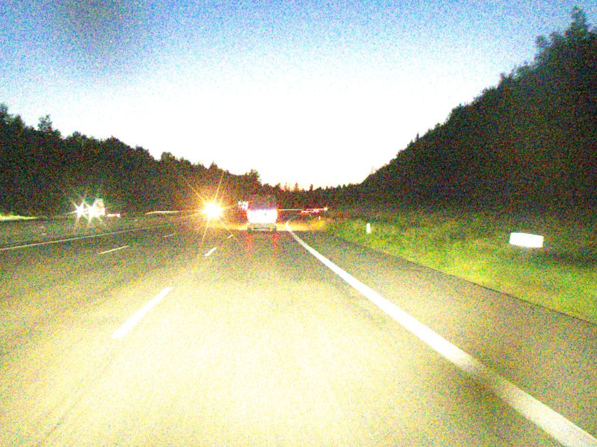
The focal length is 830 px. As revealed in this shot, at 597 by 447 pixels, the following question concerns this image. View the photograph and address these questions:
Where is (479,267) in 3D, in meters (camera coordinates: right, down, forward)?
(4.37, 1.01, 20.32)

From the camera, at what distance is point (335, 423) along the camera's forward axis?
6.18 meters

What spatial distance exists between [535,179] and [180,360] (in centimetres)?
2985

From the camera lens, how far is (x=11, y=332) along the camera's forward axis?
33.9 ft

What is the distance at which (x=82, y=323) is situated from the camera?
37.1 ft

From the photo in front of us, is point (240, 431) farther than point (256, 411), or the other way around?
point (256, 411)

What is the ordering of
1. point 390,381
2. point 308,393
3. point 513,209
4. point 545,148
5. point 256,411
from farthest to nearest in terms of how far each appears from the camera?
point 545,148 → point 513,209 → point 390,381 → point 308,393 → point 256,411

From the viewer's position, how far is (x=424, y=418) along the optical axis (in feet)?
20.9

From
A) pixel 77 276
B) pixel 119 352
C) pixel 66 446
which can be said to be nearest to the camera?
pixel 66 446

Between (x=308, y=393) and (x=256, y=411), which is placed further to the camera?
(x=308, y=393)

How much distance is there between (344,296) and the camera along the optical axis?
15605 millimetres

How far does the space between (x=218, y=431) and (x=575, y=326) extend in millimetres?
7509

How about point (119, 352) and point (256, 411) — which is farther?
point (119, 352)

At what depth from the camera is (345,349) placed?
9520mm

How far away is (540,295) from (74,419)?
438 inches

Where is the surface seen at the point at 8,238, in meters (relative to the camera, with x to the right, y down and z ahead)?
(-11.84, 0.61, 33.67)

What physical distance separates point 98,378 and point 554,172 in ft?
98.0

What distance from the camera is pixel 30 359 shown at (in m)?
8.56

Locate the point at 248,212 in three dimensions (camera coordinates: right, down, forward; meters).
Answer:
(-3.30, -0.73, 55.23)

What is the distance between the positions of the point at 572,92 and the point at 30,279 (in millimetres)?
39901

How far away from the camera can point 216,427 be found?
19.8 feet

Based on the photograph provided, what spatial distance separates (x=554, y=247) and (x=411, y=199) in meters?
41.4

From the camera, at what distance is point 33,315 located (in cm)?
1194
